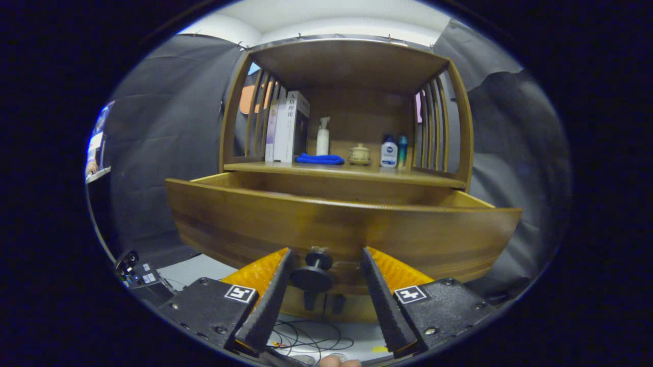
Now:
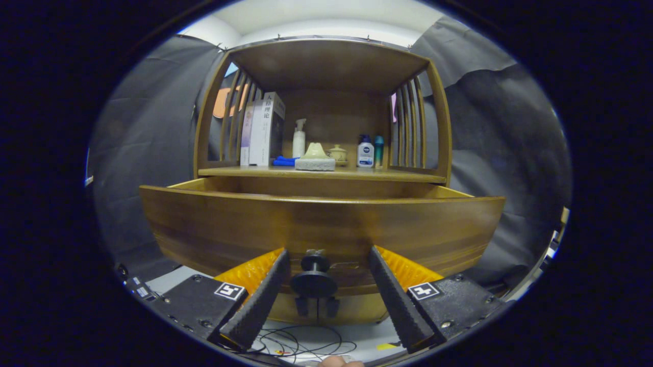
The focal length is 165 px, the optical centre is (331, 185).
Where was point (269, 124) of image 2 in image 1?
[293, 122]
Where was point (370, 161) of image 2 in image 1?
[393, 161]
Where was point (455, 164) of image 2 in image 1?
[480, 169]
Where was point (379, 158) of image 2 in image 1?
[403, 158]
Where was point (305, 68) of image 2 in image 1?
[328, 67]
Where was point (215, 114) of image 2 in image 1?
[241, 110]
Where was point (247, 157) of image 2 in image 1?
[271, 154]
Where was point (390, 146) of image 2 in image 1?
[414, 146]
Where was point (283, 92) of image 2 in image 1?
[308, 90]
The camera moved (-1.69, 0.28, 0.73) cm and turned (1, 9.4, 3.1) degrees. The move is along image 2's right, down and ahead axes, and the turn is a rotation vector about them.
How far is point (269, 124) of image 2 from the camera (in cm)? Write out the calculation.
In image 1: (293, 122)
Lens distortion: too large to triangulate
Depth: about 42.5 cm
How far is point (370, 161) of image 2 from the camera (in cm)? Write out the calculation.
In image 1: (393, 161)
Lens distortion: small
Corrected for the turn = (393, 161) rotated by (-1, -9.4, -3.1) degrees = (362, 163)
Parallax in x = 362 - 370 = -8 px, too small to triangulate
Depth: about 58.4 cm
